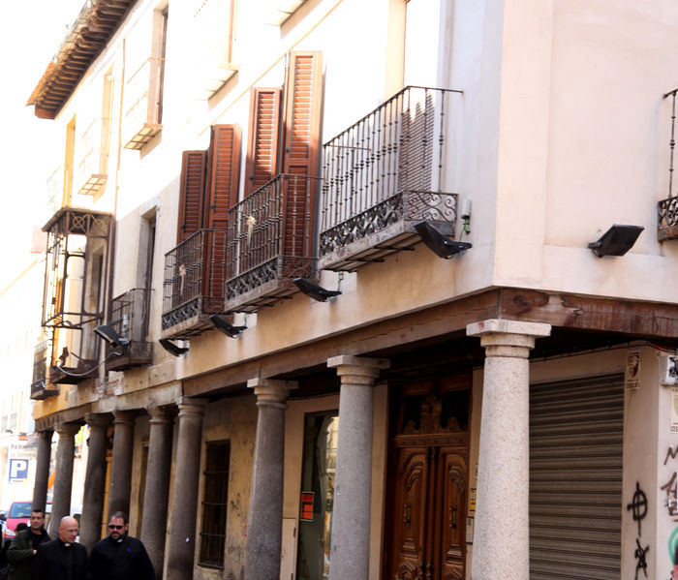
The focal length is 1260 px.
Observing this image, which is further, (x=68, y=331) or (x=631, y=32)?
(x=68, y=331)

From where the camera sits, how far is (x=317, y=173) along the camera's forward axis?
13.4 metres

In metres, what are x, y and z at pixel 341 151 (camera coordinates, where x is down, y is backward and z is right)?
(-1.36, -12.30, 0.02)

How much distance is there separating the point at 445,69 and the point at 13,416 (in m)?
42.0

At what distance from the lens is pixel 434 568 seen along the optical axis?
1392cm

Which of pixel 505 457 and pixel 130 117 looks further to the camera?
pixel 130 117

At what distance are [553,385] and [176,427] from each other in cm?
1251

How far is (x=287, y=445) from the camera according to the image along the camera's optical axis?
18.6m

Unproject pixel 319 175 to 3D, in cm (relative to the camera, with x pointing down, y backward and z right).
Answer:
(-122, -1335, -21)

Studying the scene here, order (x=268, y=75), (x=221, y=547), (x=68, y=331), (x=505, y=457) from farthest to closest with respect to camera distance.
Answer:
(x=68, y=331) > (x=221, y=547) > (x=268, y=75) > (x=505, y=457)

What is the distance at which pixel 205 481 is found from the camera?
854 inches

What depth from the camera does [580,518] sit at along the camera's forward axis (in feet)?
36.4

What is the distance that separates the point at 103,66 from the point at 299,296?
43.3 feet

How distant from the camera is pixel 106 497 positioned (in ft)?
95.5

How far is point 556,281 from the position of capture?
30.8 feet

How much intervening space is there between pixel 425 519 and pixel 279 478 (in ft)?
5.93

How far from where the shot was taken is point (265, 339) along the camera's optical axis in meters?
14.7

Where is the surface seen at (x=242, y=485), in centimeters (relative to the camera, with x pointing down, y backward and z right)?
(307, -1970, -151)

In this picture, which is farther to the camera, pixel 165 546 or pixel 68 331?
pixel 68 331

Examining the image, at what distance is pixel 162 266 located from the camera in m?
19.5

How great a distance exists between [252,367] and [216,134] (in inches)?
130

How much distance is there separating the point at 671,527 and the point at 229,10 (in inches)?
397

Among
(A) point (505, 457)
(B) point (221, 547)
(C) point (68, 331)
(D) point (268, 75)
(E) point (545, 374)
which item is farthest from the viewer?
(C) point (68, 331)
